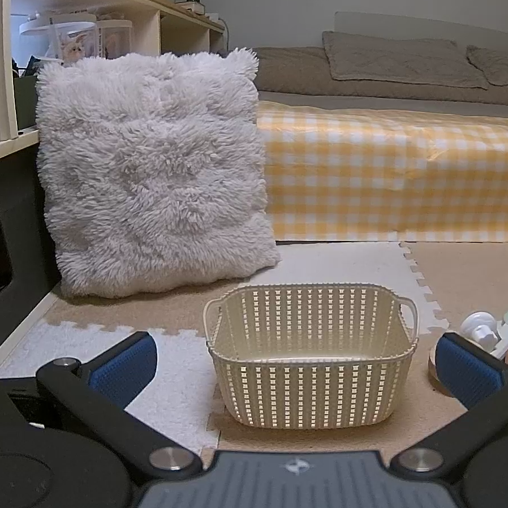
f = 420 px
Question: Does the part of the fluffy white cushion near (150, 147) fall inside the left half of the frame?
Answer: yes

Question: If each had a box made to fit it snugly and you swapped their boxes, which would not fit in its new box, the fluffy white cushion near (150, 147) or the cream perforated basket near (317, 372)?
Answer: the fluffy white cushion

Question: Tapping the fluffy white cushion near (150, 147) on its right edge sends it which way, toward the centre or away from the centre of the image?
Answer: away from the centre

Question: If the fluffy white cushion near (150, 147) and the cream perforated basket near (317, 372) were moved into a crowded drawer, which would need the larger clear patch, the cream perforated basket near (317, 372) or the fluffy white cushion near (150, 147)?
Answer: the fluffy white cushion

